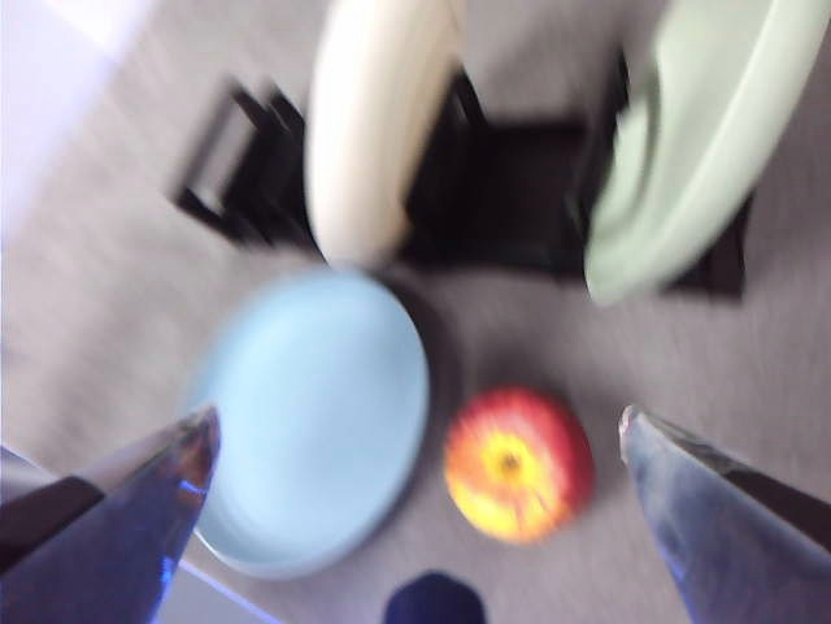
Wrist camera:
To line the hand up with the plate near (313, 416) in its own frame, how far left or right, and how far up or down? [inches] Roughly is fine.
Go 3 inches to the left and 6 inches down.

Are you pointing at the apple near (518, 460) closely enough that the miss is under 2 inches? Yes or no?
no

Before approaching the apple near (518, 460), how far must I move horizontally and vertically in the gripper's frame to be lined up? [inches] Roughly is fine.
The sideways and vertical offset from the gripper's axis to the apple near (518, 460) is 2 inches to the right and 4 inches down.

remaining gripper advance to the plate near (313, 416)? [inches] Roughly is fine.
Close to 9 inches.

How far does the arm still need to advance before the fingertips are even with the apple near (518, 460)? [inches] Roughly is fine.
That'd be 4 inches.

